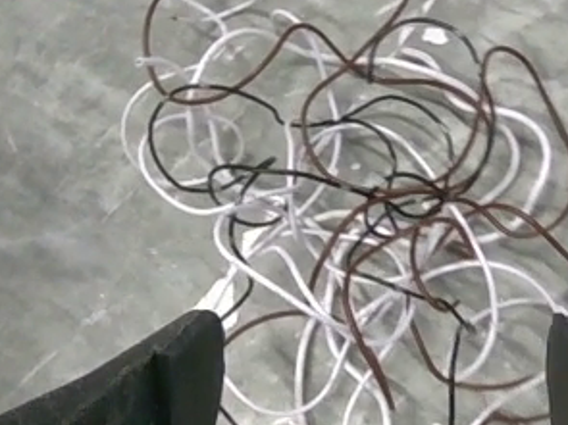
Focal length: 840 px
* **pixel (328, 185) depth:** 0.299 meters.
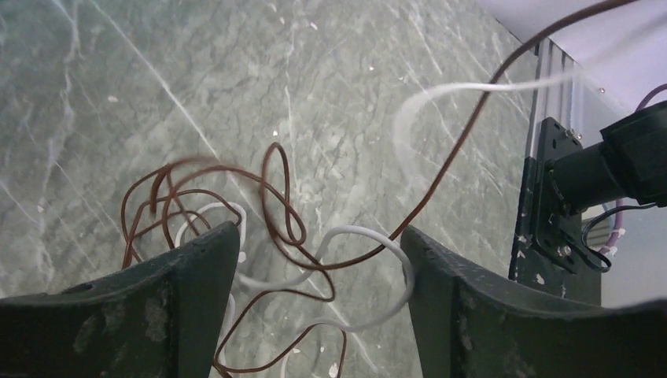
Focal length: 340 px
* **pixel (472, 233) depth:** 0.317 meters.
